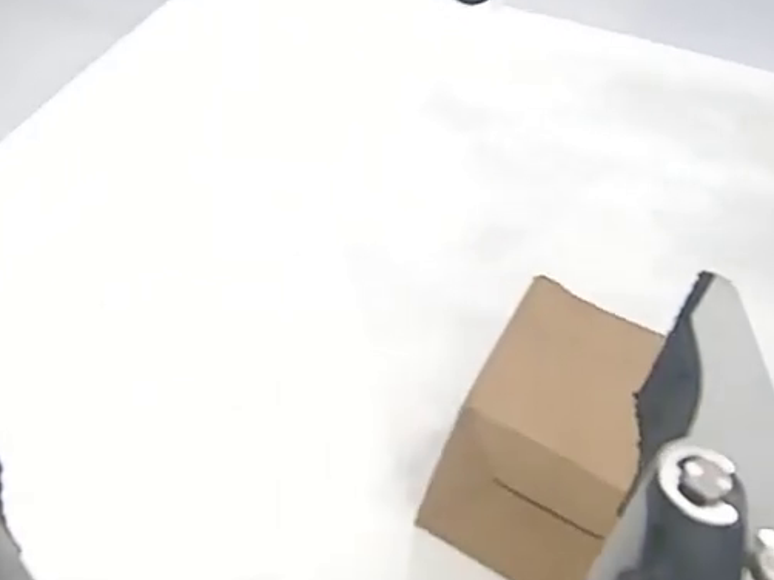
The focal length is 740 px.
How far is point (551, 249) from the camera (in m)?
0.437
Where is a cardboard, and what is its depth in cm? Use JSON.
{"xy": [529, 485], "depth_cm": 24.4}
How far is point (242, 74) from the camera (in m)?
0.556
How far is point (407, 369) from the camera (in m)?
0.356
